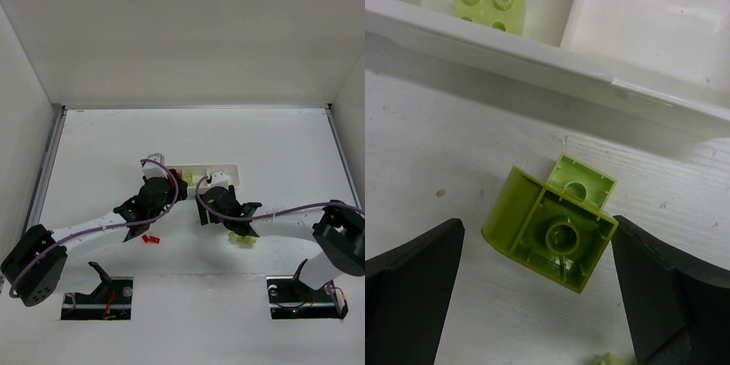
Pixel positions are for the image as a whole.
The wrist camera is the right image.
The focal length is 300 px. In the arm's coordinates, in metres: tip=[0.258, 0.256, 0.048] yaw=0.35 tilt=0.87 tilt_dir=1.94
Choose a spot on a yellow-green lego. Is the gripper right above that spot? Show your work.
Yellow-green lego: at (549, 228)
Spot straight below the gripper: (536, 223)
Offset right in the image ≈ 0.007 m
Offset up in the image ≈ 0.003 m
Image right, in the arm's axes = (cos(yaw), sin(yaw)) = (cos(0.35), sin(0.35)) = (0.939, 0.343)
Image up, in the arm's axes = (-sin(yaw), cos(yaw)) = (-0.343, 0.939)
Move = offset right · image right + offset up · image up = 0.007 · (0.939, 0.343) + 0.003 · (-0.343, 0.939) = (0.006, 0.005) m
Goal = tip + move = (0.258, 0.256) + (0.006, 0.005) = (0.264, 0.261) m
Distance to move = √(0.006² + 0.005²) = 0.008 m
Lined up (within 0.02 m)? 0.008 < 0.02, so yes
